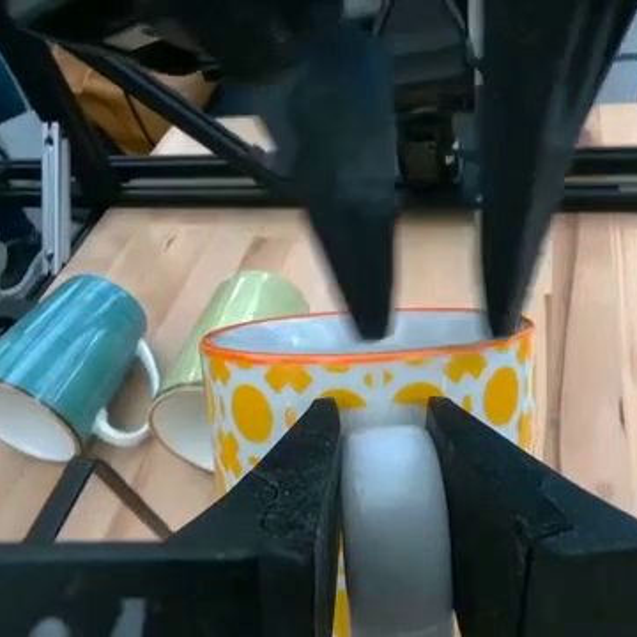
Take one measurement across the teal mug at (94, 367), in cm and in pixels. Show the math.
Physical size ≈ 13.3 cm
Endpoints: (7, 443), (146, 323)
Apparent size = √((146 − 7)² + (443 − 323)²) = 184 px
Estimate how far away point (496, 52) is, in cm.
9.6
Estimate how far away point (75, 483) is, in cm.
20.1
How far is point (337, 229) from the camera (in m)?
0.12
